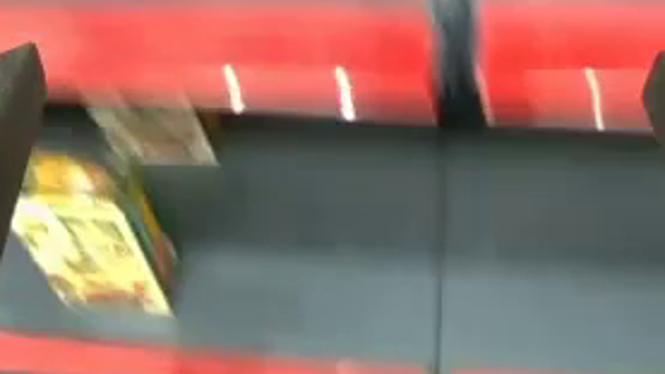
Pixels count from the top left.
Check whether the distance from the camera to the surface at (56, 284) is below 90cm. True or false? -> True
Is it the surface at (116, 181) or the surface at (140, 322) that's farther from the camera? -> The surface at (140, 322)
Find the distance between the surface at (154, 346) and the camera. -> 70cm
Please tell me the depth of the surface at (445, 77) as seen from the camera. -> 34cm
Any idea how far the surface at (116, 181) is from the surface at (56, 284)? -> 16cm
